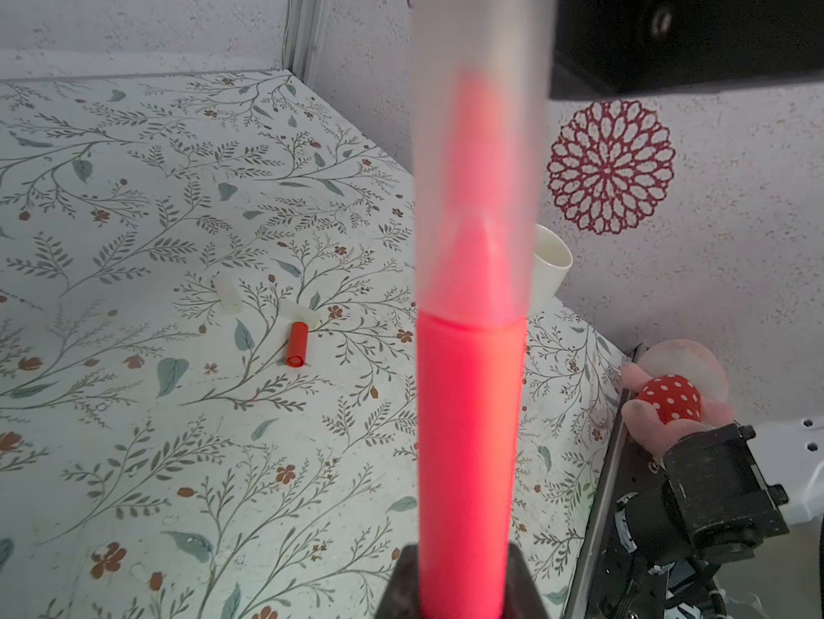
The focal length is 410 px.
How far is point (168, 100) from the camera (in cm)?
49.7
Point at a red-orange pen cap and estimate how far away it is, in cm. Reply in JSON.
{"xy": [297, 342], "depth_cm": 36.7}
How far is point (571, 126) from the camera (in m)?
0.571
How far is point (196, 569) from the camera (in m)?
0.255
